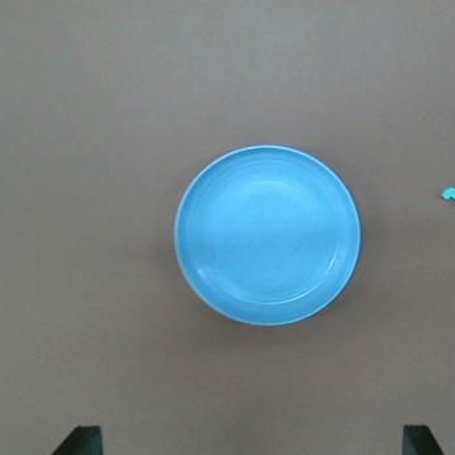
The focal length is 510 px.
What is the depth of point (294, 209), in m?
0.55
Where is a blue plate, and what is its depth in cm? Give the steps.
Location: (268, 235)
Endpoints: (173, 236), (361, 236)
Size in pixels = 361 - 173 = 188 px
True size: about 19.9 cm
Depth = focal length * true size / size in pixels = 510 * 19.9 / 188 = 54.0 cm
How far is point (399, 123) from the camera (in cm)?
54.1
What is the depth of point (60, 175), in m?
0.55
